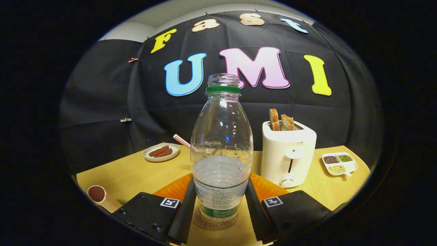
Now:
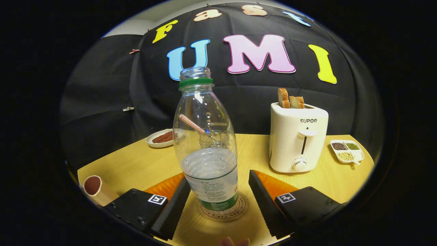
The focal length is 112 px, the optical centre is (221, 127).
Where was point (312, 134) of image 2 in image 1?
[297, 157]
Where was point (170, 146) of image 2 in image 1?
[166, 161]
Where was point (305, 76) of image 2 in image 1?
[299, 90]
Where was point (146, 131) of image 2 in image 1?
[143, 144]
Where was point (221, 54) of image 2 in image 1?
[216, 69]
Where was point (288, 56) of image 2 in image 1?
[282, 70]
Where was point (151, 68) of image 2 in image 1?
[148, 80]
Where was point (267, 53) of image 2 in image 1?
[262, 68]
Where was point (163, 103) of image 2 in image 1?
[159, 116]
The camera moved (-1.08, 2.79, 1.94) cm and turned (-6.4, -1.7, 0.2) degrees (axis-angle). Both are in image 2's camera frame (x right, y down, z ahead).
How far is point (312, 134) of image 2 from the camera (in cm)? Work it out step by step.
Same point in image 1: (297, 157)
Lens distortion: too large to triangulate
Depth by eye ≈ 15.6 cm
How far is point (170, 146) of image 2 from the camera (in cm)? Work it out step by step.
Same point in image 1: (166, 161)
Lens distortion: too large to triangulate
Depth by eye ≈ 43.3 cm
